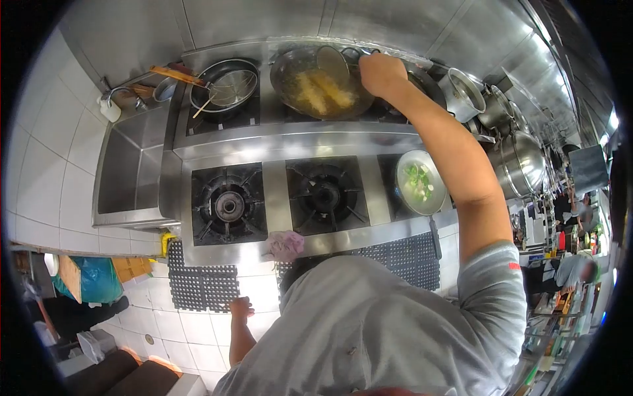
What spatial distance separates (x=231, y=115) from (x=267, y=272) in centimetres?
115.9

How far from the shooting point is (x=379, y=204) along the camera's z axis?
0.825 metres

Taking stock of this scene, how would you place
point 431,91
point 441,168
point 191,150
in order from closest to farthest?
point 441,168 → point 191,150 → point 431,91

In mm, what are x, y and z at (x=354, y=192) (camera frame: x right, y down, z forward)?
(154, -13, 822)

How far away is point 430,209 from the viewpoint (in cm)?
80.8

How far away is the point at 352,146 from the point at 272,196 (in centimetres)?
47.2

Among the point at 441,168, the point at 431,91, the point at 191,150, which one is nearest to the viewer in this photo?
the point at 441,168

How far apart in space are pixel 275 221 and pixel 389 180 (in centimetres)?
51.3

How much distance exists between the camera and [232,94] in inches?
27.11

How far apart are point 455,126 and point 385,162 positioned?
62.0 centimetres

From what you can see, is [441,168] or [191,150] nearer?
[441,168]

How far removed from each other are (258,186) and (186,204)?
0.307m

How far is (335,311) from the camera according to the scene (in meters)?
0.286

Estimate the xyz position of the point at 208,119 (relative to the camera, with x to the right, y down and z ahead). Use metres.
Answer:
(-0.424, -0.295, 0.669)

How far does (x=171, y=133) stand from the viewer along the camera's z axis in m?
0.601

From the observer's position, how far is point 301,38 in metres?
0.692

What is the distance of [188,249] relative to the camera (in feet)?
2.172

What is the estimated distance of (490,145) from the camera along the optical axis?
1068 millimetres

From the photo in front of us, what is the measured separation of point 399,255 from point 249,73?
1.737 m

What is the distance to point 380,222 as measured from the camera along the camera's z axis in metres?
0.804

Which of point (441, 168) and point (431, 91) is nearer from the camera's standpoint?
point (441, 168)

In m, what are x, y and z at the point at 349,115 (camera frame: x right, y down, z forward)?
(0.124, -0.305, 0.729)
